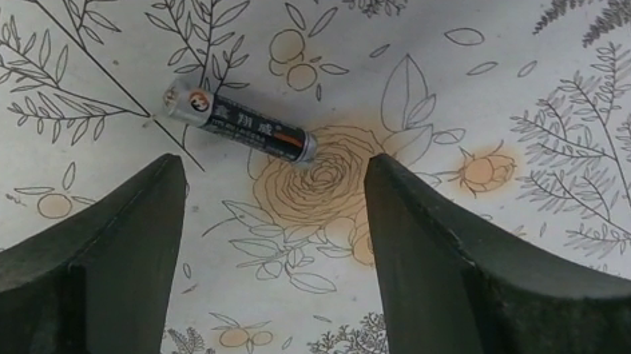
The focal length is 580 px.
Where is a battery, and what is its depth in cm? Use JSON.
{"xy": [198, 107], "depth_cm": 14.1}
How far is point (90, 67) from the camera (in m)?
0.14
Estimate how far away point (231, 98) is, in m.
0.15
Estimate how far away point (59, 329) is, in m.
0.07
